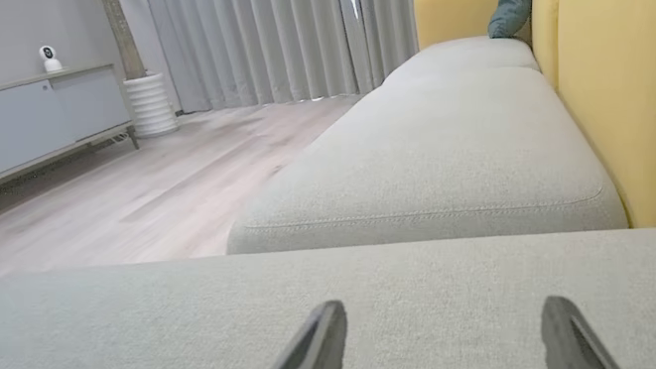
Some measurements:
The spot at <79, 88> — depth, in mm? about 3036mm
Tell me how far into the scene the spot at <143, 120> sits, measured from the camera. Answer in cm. about 364.0cm
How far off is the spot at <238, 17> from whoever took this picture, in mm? about 4137mm
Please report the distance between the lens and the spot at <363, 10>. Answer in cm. about 381.1cm
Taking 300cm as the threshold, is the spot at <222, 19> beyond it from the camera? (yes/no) yes
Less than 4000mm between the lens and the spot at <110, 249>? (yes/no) yes
